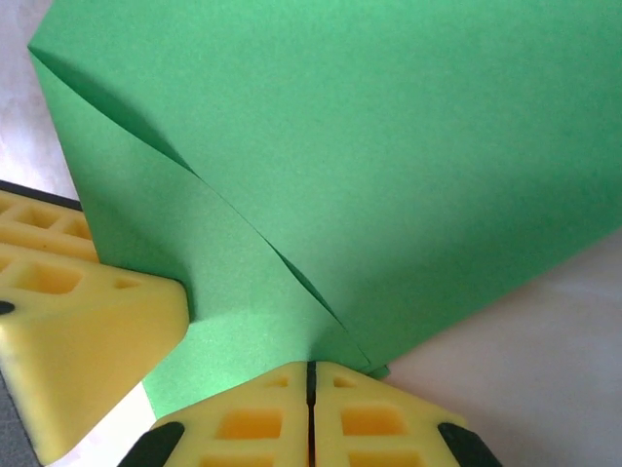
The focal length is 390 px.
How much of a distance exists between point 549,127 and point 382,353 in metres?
0.052

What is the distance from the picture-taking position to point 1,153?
204 millimetres

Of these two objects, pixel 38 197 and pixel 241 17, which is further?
pixel 38 197

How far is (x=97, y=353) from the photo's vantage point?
2.98 inches

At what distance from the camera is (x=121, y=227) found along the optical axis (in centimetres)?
9.1

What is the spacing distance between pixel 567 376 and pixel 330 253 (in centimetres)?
4.6

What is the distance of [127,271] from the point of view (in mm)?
89

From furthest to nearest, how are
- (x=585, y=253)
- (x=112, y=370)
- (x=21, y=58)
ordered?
1. (x=21, y=58)
2. (x=112, y=370)
3. (x=585, y=253)

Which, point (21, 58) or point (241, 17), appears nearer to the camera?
point (241, 17)

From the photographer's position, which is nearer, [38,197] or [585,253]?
[585,253]

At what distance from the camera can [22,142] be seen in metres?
0.183

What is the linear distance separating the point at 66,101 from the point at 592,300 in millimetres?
115

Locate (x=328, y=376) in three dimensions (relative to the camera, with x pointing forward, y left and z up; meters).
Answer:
(0.080, -0.004, -0.030)

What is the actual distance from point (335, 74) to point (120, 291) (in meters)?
0.062

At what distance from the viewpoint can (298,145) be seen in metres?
0.075

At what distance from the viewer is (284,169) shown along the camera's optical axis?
0.078 m

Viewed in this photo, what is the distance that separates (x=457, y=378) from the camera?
2.87 inches

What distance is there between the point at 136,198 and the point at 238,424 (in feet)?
0.180

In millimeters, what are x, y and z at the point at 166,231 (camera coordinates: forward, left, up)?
(92, 35, 0)

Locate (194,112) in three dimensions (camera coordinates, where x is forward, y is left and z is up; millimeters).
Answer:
(80, 24, 25)

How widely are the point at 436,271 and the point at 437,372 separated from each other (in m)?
0.023

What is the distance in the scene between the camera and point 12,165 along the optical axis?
0.197 m

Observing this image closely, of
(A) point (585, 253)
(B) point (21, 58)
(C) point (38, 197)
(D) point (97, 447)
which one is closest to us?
(A) point (585, 253)
